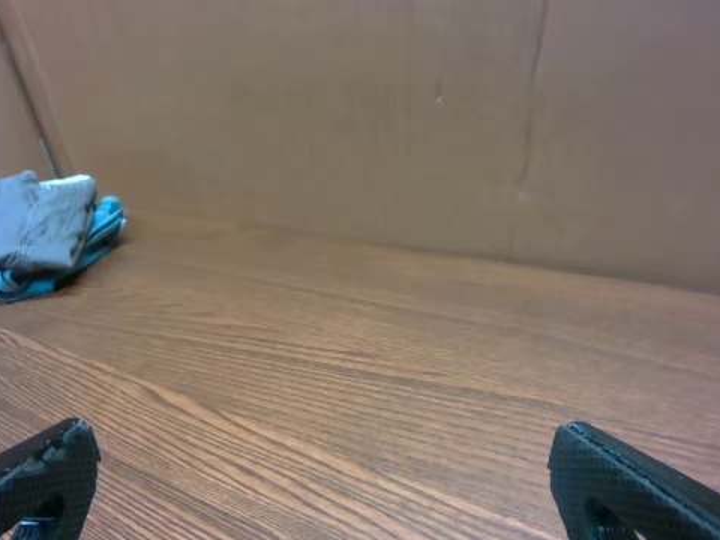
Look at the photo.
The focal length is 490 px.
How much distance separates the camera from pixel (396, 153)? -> Roughly 62cm.
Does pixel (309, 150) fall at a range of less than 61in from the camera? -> Yep.
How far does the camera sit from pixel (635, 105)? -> Roughly 50cm.
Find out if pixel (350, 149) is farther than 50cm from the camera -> Yep.
